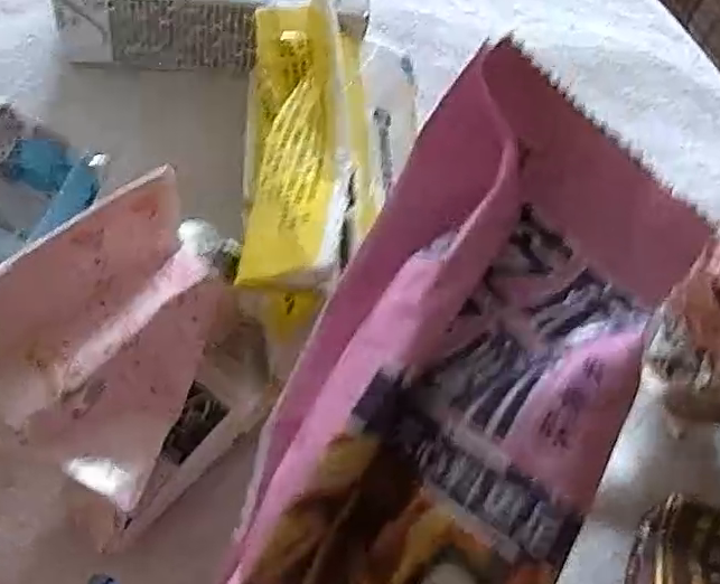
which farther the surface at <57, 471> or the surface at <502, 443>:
the surface at <57, 471>
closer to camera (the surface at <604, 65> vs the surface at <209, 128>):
the surface at <209, 128>
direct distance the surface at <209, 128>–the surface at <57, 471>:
13.6 cm
